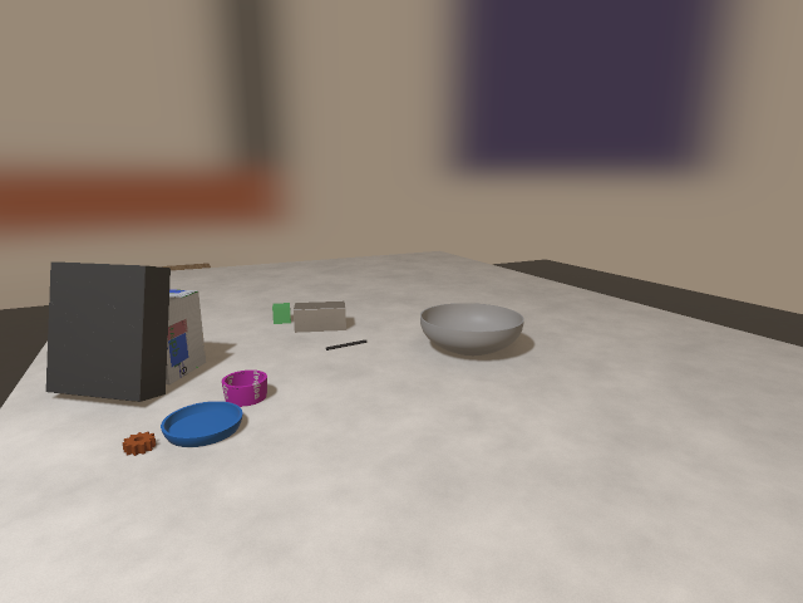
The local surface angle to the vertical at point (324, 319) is 0 degrees.
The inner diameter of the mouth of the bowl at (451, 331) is 107 mm.
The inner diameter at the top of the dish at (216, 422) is 52 mm.
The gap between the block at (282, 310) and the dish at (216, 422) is 236 mm.
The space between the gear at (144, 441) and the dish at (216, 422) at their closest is 5 mm.
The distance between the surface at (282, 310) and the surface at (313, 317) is 55 mm.
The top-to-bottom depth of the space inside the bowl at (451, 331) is 31 mm.
